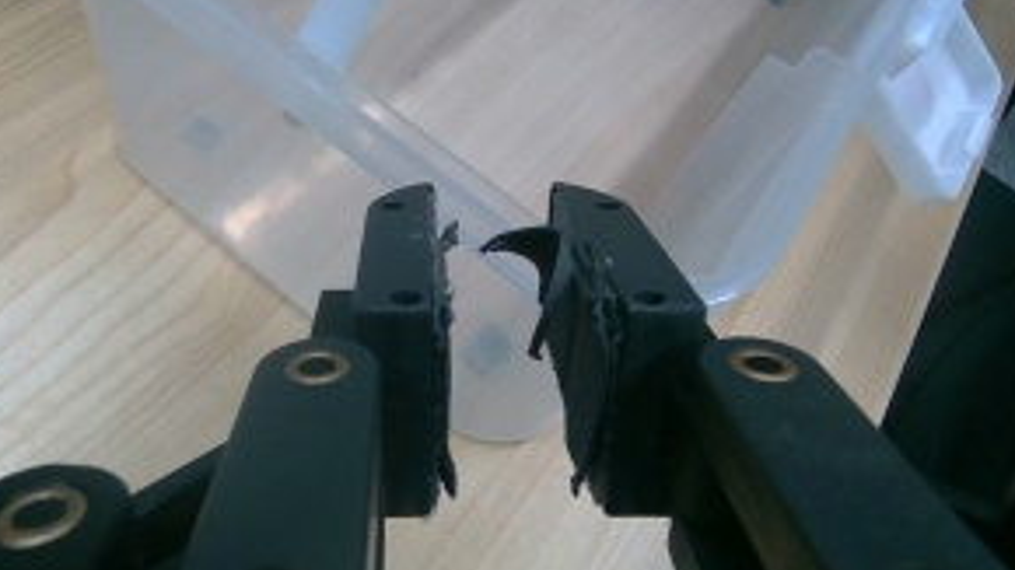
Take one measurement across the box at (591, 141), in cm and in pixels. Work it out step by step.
Actual size ≈ 26.0 cm
Opposite edges: (124, 141), (985, 141)
Apparent size = 985 - 124 = 861 px
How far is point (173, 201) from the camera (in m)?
0.238
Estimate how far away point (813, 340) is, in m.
0.265
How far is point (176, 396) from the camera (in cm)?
21.1
